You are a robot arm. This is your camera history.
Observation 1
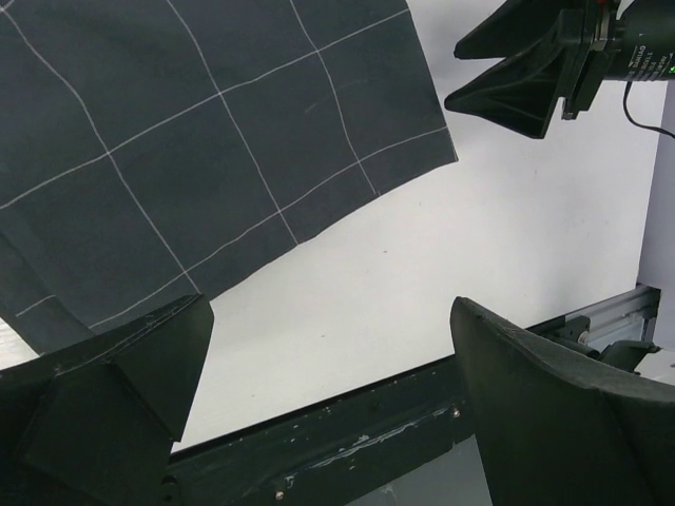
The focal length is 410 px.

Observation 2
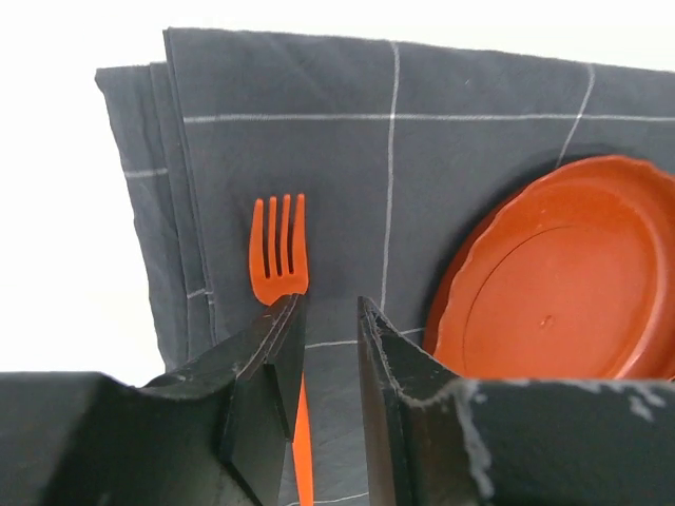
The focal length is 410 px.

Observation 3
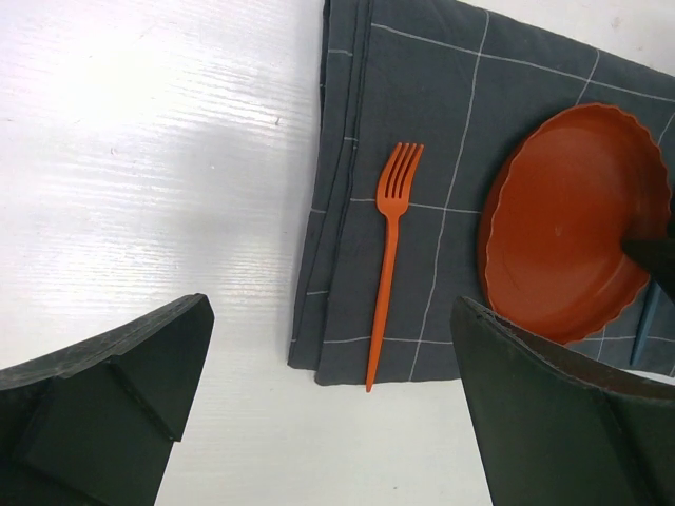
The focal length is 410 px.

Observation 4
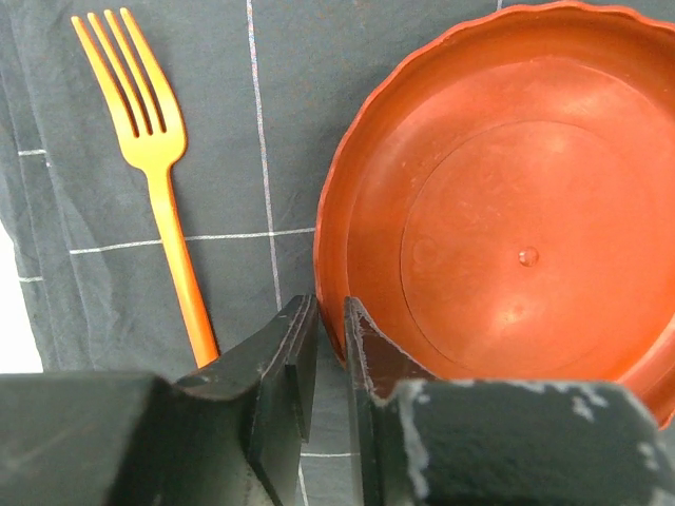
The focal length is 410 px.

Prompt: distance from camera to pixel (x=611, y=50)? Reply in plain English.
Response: It's about 0.132 meters away.

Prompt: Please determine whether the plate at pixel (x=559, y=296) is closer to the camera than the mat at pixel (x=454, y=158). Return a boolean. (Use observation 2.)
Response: False

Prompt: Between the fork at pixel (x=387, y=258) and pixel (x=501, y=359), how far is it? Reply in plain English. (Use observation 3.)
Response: The distance is about 0.167 meters.

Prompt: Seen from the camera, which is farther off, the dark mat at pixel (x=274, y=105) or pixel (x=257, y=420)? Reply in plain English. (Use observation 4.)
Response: The more distant is the dark mat at pixel (x=274, y=105).

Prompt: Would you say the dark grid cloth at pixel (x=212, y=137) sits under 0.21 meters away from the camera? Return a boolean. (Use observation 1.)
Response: False

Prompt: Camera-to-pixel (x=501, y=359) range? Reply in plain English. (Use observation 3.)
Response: Maybe 0.102 meters.

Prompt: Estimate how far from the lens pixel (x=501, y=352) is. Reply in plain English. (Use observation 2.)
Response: It's roughly 0.219 meters from the lens.

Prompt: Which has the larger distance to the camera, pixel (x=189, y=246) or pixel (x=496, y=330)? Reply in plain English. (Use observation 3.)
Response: Pixel (x=189, y=246) is deeper.

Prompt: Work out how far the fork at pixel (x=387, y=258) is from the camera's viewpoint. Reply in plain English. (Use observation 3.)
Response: Looks like 0.267 meters.

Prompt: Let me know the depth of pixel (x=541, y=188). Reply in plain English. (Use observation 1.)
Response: It's 0.517 meters away.

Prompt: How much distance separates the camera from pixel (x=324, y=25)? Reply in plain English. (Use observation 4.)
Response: Depth: 0.137 meters.

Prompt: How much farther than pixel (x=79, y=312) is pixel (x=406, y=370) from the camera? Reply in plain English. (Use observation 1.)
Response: That's about 0.200 meters.

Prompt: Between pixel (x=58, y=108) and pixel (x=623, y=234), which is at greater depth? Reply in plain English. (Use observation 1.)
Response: Pixel (x=623, y=234), I'd say.

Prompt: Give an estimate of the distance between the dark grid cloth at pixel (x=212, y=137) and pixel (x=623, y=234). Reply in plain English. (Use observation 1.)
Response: Roughly 0.641 meters in a straight line.

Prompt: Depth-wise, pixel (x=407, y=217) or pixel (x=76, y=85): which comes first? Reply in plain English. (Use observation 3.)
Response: Pixel (x=76, y=85) is nearer.

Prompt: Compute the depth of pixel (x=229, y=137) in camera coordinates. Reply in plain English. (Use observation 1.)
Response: It's about 0.301 meters away.

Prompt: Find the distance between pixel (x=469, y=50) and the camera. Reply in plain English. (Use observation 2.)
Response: About 0.155 meters from the camera.

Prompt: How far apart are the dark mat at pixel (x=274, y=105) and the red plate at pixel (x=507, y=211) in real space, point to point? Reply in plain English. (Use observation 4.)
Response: Looks like 0.092 meters.

